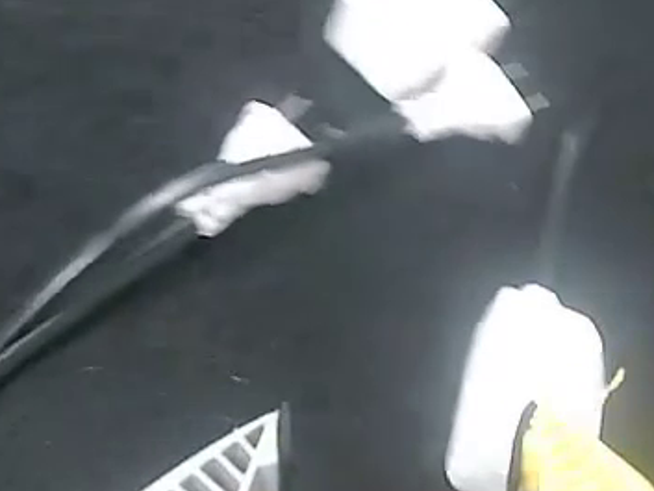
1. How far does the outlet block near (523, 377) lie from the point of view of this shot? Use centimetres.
17.8 centimetres
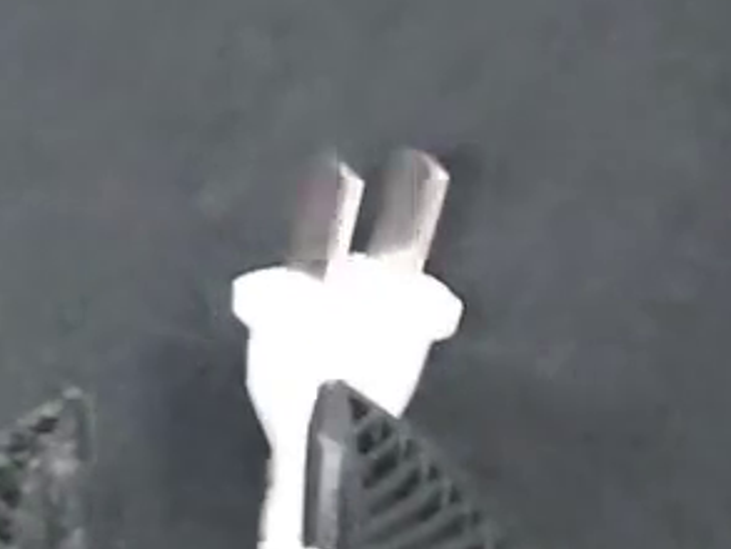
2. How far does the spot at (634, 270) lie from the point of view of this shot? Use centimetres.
14.0 centimetres
